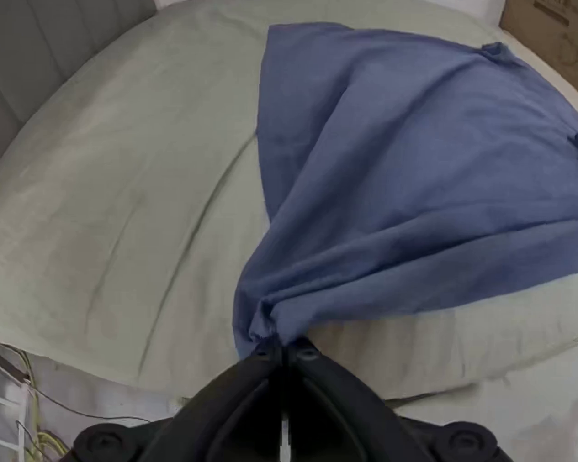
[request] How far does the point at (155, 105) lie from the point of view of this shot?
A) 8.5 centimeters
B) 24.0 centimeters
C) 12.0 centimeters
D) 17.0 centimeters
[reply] B)
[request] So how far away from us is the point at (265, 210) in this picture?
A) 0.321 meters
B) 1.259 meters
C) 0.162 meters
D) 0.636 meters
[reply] C)
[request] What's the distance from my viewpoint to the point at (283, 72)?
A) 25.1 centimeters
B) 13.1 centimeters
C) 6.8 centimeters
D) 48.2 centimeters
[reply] A)
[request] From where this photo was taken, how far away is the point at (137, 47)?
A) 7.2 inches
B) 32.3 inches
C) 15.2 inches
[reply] C)
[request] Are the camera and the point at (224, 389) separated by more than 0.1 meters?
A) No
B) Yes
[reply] A)
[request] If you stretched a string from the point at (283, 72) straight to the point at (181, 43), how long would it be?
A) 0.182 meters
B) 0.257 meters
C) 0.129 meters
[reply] B)
